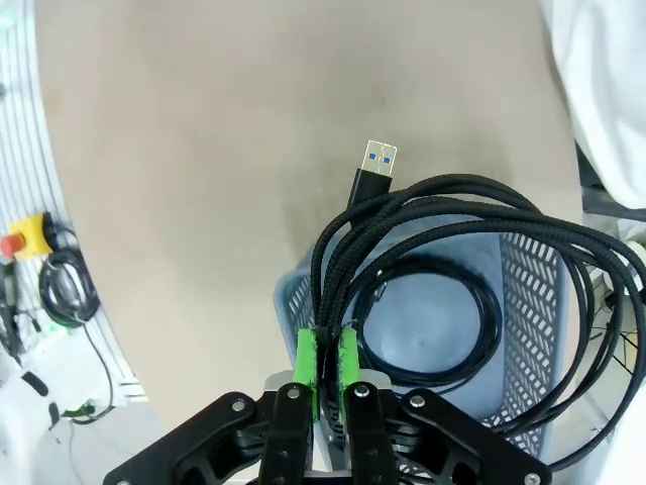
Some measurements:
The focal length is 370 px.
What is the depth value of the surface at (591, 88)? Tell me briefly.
Its depth is about 25.8 cm.

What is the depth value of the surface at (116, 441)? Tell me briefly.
Its depth is about 167.0 cm.

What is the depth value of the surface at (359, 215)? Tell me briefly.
Its depth is about 14.7 cm.

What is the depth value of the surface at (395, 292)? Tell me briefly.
Its depth is about 37.7 cm.

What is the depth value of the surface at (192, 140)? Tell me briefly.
Its depth is about 34.7 cm.

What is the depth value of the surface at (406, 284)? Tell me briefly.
Its depth is about 37.3 cm.

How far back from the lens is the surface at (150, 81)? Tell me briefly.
It's roughly 33.1 cm from the lens.

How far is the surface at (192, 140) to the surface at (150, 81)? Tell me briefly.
I'd say 8.6 cm.

